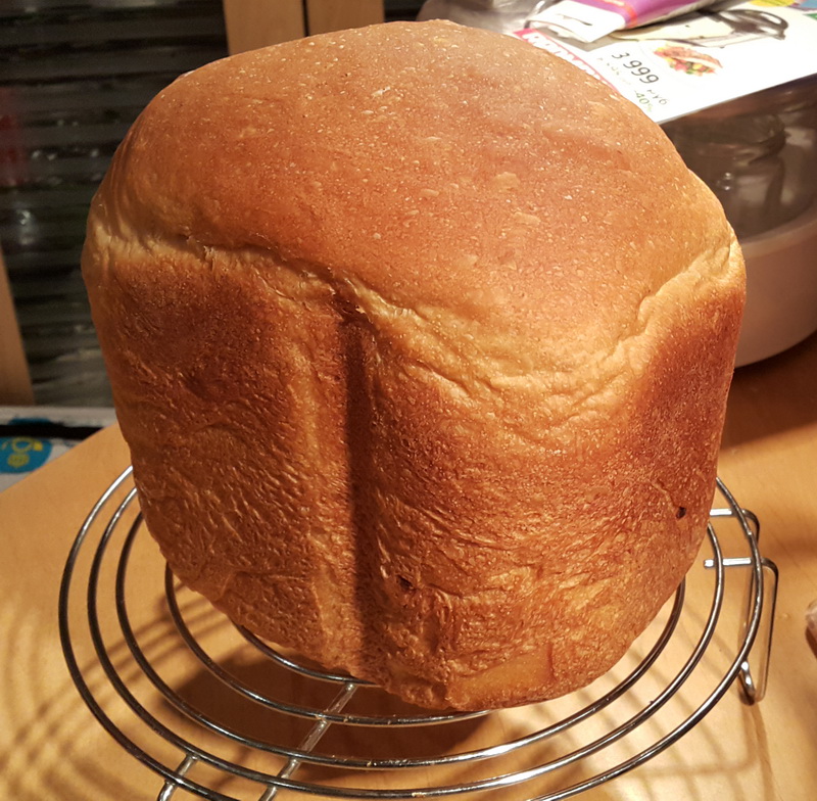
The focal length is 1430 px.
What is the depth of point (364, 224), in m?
0.349
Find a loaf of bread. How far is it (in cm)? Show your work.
Position in the image: (420, 354)
Opposite edges: (231, 57), (609, 665)
Apparent span = √((609 - 231)² + (665 - 57)²) = 716 px
Physical span ≈ 18.3 cm
Distance from the camera = focal length × physical span / apparent span = 1430 × 18.3 / 716 = 36.5 cm
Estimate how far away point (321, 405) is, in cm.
36.8
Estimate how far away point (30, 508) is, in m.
0.541
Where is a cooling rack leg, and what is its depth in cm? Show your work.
Position in the image: (763, 638)
Opposite edges: (752, 703), (769, 559)
Apparent span = √((769 - 752)² + (703 - 559)²) = 145 px
Physical span ≈ 4.7 cm
Distance from the camera = focal length × physical span / apparent span = 1430 × 4.7 / 145 = 46.4 cm
